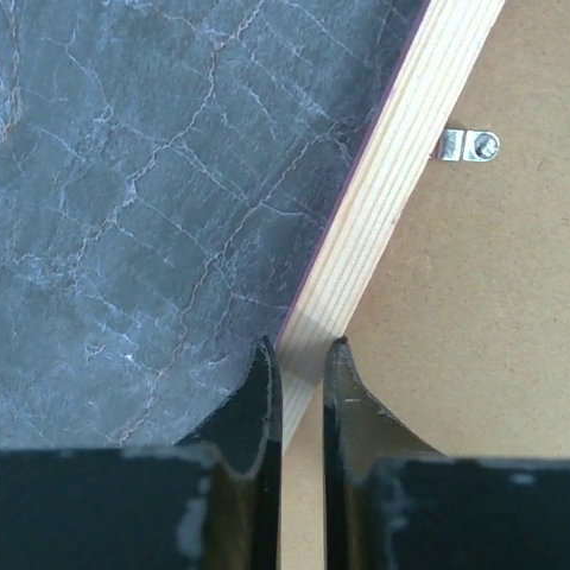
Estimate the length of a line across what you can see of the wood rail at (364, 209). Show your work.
True span: about 1.6 cm
Edges: (342, 199), (396, 225)
Span in pixels = sqrt((396 - 342)^2 + (225 - 199)^2) = 60 px
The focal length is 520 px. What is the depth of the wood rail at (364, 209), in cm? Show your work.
Distance = focal length * true span / span in pixels = 520 * 1.6 / 60 = 13.9 cm
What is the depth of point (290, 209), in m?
0.150
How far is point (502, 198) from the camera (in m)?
0.141
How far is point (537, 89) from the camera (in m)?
0.131
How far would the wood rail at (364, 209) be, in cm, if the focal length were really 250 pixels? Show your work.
Distance = focal length * true span / span in pixels = 250 * 1.6 / 60 = 6.7 cm
